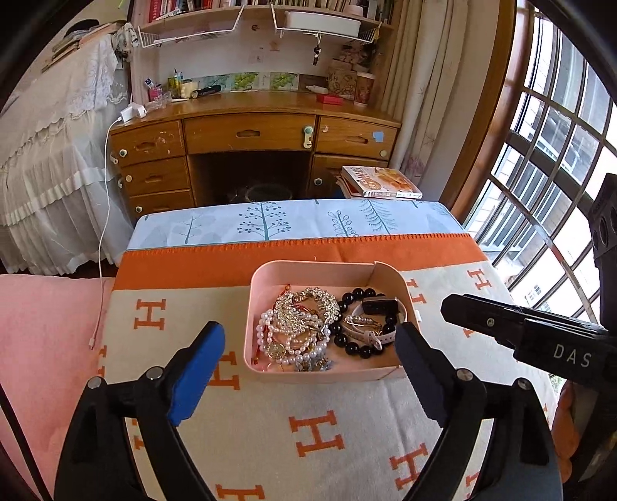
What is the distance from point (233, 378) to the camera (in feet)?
0.711

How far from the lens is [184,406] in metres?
0.064

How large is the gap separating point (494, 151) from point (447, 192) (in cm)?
27.3

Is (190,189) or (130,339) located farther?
(190,189)

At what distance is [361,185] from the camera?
69.1cm

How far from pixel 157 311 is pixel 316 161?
2.689 feet

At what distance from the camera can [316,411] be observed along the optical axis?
0.204 m

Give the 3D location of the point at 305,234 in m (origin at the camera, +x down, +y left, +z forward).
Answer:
(-0.042, 0.002, 0.371)

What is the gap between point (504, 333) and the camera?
9.1 cm

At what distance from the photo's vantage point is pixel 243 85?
3.280 feet

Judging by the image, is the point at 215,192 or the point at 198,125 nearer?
the point at 198,125

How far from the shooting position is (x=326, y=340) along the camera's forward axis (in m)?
0.241

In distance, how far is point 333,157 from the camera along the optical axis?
880mm

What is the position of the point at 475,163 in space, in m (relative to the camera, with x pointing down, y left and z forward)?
(-0.349, -0.598, 0.631)

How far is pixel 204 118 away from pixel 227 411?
0.870 metres

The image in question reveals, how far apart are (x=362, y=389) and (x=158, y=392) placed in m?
0.217

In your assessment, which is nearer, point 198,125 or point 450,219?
point 450,219
